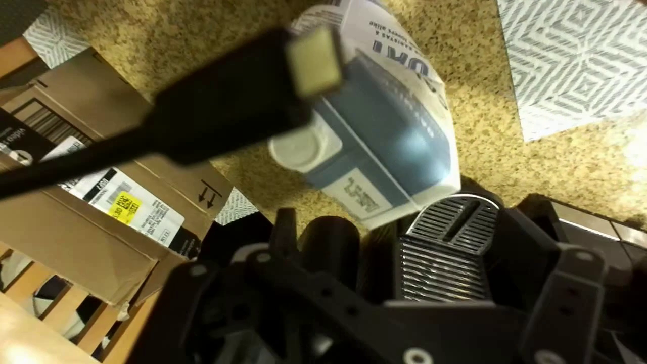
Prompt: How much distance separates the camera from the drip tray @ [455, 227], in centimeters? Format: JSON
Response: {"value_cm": 38.8}

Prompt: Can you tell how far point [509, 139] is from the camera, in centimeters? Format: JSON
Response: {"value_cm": 37.9}

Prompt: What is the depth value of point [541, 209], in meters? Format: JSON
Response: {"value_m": 0.394}

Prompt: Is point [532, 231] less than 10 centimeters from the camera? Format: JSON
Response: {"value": false}

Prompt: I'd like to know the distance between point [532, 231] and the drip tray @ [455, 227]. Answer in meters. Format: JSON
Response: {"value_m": 0.264}

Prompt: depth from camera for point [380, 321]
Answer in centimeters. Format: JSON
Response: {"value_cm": 8.0}

